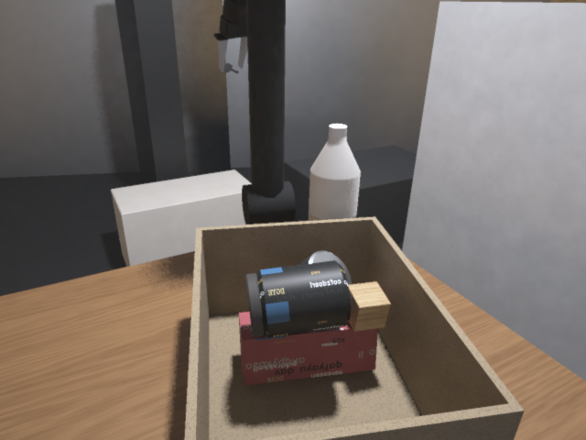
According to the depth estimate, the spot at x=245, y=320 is 636 millimetres from the camera.
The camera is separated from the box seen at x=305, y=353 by 613 millimetres.
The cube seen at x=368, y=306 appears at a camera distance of 585 millimetres.
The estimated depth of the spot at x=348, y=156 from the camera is 735 millimetres.
